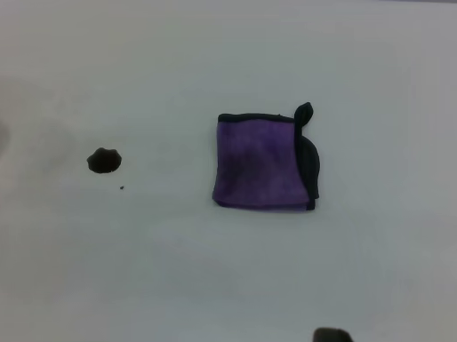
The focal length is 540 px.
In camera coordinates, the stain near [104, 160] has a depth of 61.1cm.
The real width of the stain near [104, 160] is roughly 3.9cm.
